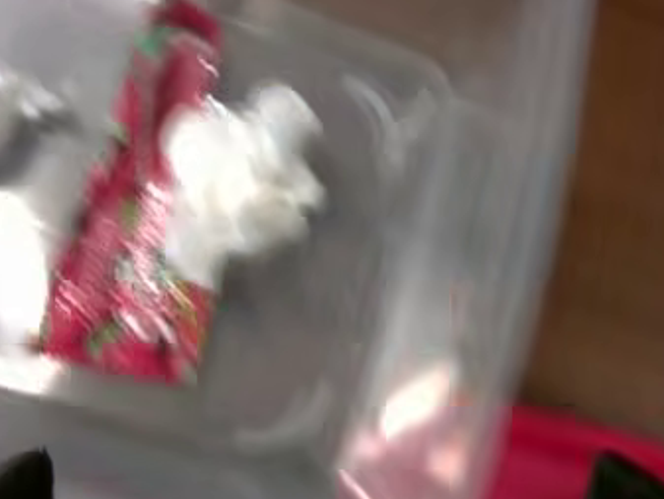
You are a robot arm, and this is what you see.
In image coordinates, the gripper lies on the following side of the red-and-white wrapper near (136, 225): right.
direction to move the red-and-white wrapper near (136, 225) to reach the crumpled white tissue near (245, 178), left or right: right
